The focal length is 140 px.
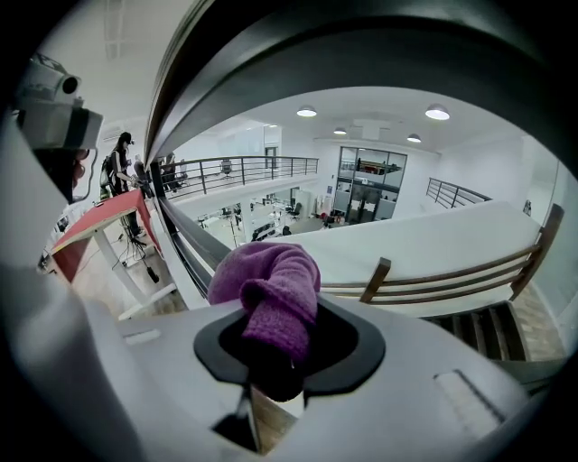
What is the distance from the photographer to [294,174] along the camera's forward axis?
595.4 centimetres

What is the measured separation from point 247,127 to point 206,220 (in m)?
5.47

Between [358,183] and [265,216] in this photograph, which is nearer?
[265,216]

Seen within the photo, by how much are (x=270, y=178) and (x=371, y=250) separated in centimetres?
460.7

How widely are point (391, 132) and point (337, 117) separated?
7.840 ft

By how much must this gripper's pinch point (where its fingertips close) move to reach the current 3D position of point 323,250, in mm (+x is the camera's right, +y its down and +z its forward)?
(467, 284, 1842)

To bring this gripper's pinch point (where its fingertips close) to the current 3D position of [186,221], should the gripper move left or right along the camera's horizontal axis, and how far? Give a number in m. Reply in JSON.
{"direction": "left", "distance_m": 0.248}

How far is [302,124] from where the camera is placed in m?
4.87

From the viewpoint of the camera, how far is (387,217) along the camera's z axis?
20.756ft

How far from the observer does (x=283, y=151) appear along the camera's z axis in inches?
198.41

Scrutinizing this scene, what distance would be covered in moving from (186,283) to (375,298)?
7.002 feet

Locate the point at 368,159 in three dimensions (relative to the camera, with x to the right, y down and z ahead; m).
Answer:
(3.861, -3.453, 5.916)

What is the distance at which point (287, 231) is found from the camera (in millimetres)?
4928

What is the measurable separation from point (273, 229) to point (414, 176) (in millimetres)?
6963

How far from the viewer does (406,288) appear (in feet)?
4.21

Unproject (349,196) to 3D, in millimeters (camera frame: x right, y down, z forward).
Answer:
(3177, -1757, 7203)

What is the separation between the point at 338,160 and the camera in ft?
21.71

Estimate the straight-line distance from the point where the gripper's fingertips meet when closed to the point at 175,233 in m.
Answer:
0.68

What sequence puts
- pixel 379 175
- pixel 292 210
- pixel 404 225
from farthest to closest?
pixel 292 210 > pixel 379 175 > pixel 404 225

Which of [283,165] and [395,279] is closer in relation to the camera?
[395,279]

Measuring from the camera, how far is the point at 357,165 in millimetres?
6368

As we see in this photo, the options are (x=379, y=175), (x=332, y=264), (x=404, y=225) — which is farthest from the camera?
(x=379, y=175)

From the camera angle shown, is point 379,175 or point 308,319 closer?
point 308,319

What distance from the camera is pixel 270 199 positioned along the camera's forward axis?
8.79 m

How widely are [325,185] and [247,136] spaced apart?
4.77 m

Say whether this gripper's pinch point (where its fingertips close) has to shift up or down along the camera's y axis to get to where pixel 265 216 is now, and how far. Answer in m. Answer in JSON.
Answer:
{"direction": "up", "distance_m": 0.505}

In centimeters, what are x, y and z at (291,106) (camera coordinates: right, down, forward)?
(-4.1, -411.7, 368.9)
